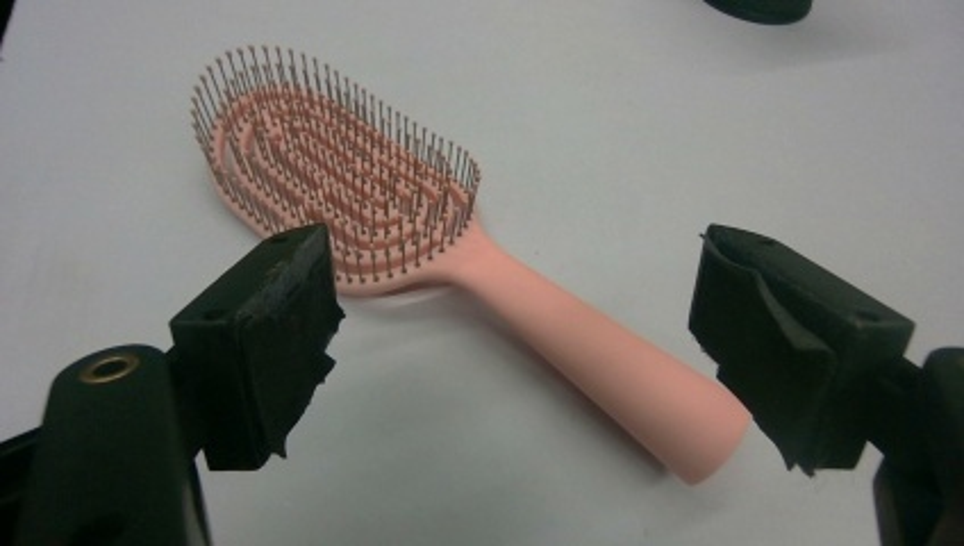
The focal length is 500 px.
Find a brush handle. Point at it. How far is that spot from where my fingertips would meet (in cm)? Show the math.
Where the fingertips would meet: pixel (503, 251), depth ≈ 10.8 cm
Brush handle: pixel (674, 408), depth ≈ 14.2 cm
Forward = object depth − fingertip depth = 14.2 − 10.8 = 3.4 cm
Right of the fingertips ≈ 5.1 cm
Down from the fingertips ≈ 4.4 cm
Straight-line distance = √(forward² + right² + down²) = √(3.4² + 5.1² + 4.4²) = 7.5 cm
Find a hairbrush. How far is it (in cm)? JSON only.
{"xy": [319, 155], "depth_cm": 20.4}
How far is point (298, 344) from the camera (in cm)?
8.4
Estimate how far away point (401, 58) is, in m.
0.260
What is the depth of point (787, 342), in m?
0.076
